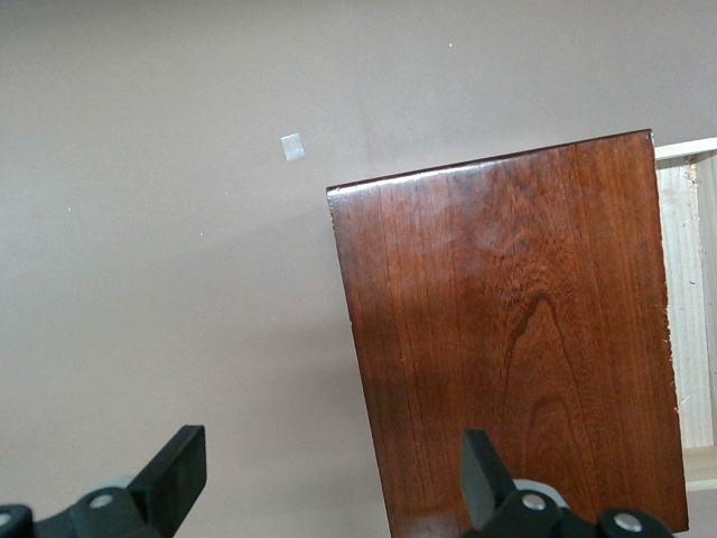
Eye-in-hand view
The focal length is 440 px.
Operator: Estimate the real-world distance between the spot at 141,277 and the spot at 601,145. (in cm) Digits only.
Robot: 55.7
Operator: What's the camera depth reading for the spot at 141,277? (in cm) Digits only.
Robot: 58.8
Operator: From this vantage point, how far off is the spot at 187,281? (in cm) Digits only.
Robot: 58.5
